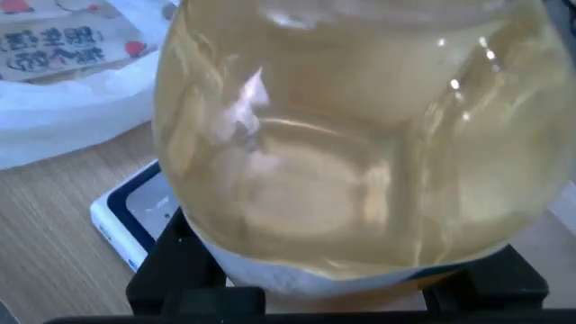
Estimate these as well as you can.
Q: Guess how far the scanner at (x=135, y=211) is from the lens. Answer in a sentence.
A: The camera is 0.283 metres from the scanner at (x=135, y=211).
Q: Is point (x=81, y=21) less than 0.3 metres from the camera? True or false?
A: False
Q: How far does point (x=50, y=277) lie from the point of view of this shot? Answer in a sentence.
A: I'd say 0.284 metres.
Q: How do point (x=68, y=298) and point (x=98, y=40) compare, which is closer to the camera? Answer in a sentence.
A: Point (x=68, y=298) is nearer the lens.
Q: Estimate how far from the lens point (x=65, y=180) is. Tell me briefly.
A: 0.322 metres or so.
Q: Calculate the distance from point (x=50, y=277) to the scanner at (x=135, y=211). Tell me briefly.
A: 0.106 metres
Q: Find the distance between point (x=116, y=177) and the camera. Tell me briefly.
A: 0.340 metres.
